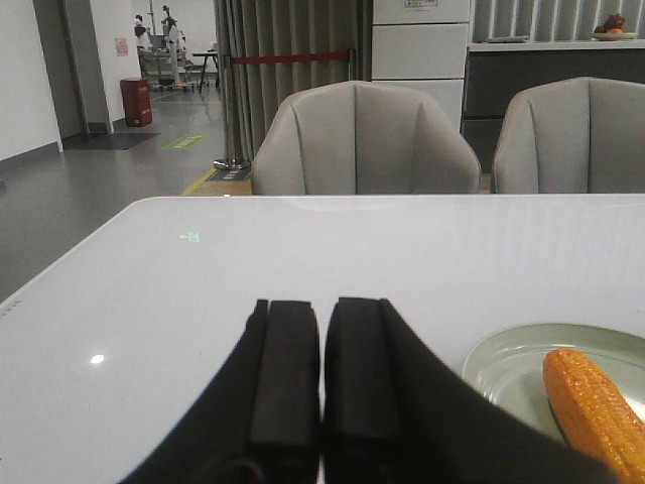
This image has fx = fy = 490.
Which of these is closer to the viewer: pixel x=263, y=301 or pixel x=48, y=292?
pixel x=263, y=301
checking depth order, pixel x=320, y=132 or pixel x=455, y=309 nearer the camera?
pixel x=455, y=309
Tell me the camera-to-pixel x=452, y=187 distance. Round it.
107 centimetres
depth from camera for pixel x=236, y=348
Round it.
9 centimetres
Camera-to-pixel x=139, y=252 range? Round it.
66 centimetres
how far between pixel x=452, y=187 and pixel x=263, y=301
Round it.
100 centimetres
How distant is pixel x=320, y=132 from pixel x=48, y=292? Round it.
70 centimetres
